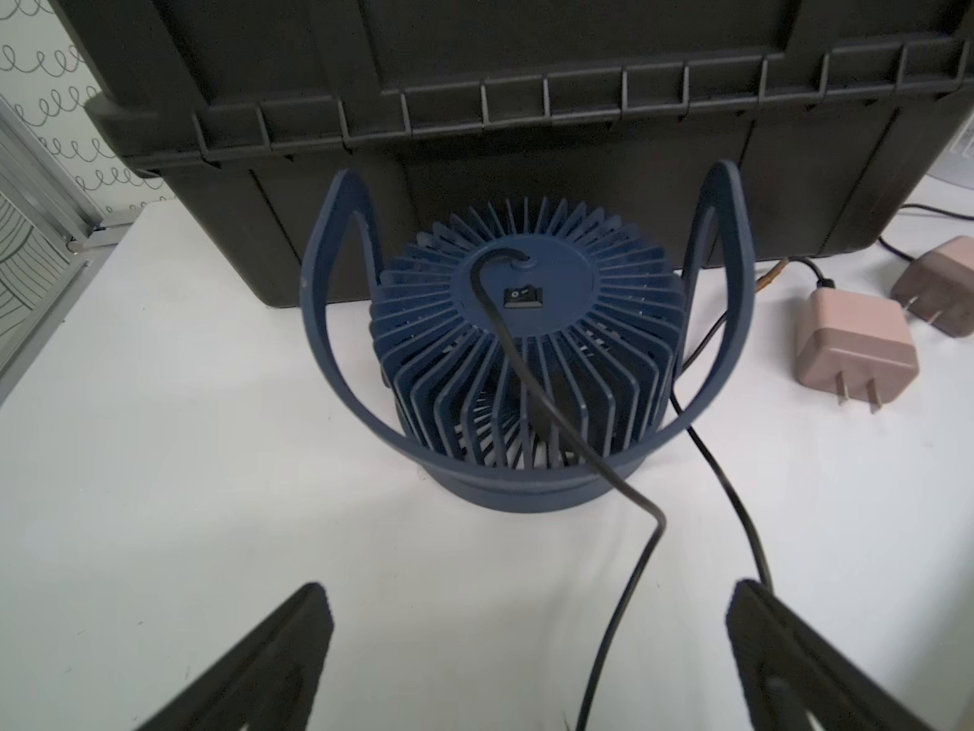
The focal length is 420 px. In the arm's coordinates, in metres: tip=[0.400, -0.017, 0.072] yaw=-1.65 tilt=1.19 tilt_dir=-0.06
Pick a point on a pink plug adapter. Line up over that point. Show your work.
Pink plug adapter: pixel (857, 355)
Going straight down, the gripper lands at: (543, 656)
Error right in the image ≈ 0.142 m
Error up in the image ≈ 0.100 m
Image right, in the arm's axes = (cos(yaw), sin(yaw)) = (cos(-1.65), sin(-1.65)) = (-0.079, -0.997)
Image up, in the arm's axes = (-sin(yaw), cos(yaw)) = (0.997, -0.079)
Move = error right × image right + error up × image up = 0.142 × (-0.079, -0.997) + 0.100 × (0.997, -0.079) = (0.088, -0.149) m
New position = tip + move = (0.400, -0.017) + (0.088, -0.149) = (0.488, -0.166) m
Distance to move = √(0.088² + (-0.149)²) = 0.173 m
Lined up before the move (within 0.02 m)? 0.173 ≥ 0.02, so no
